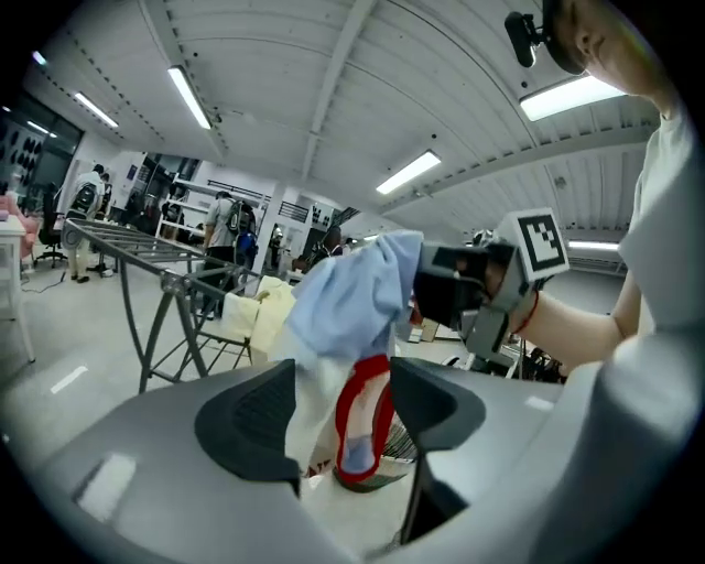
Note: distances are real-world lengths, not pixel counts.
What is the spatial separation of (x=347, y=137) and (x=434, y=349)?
13.596ft

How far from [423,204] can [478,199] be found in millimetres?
1123

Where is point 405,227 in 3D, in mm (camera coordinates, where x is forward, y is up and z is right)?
(4330, 1392, 1646)

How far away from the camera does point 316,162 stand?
2760mm

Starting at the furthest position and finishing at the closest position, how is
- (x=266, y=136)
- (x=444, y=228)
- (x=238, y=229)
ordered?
(x=444, y=228) > (x=266, y=136) > (x=238, y=229)

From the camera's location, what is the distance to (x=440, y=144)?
1.566 metres

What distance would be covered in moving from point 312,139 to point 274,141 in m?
0.976

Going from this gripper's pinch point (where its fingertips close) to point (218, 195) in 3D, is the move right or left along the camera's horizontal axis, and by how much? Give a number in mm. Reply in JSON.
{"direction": "left", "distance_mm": 1528}

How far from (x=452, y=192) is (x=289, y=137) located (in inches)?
113.24

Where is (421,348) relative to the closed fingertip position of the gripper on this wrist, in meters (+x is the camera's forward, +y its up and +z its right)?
(2.877, -1.362, 1.484)

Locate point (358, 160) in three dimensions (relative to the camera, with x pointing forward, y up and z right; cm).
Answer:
(241.6, 195.4, 20.4)

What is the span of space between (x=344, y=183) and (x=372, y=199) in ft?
2.673

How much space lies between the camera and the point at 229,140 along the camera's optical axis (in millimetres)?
2267

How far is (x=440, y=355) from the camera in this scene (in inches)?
111.61

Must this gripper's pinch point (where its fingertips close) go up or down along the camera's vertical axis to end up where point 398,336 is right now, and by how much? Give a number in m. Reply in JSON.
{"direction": "down", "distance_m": 1.246}

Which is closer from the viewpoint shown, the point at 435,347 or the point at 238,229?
the point at 238,229

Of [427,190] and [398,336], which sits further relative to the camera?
[398,336]

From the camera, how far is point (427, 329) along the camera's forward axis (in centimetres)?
352.3

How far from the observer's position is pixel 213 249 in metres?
1.493

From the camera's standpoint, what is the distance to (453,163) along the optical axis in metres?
1.773

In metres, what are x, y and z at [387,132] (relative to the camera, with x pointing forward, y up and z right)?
(1.676, 1.843, 0.519)

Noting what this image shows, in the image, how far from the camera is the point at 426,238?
401.0 cm

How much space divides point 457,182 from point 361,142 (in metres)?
1.479

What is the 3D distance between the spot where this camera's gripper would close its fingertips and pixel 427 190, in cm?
315.4

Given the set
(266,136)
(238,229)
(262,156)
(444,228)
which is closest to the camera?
(238,229)

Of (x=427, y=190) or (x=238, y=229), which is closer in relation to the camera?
(x=238, y=229)

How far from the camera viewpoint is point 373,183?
9.867 feet
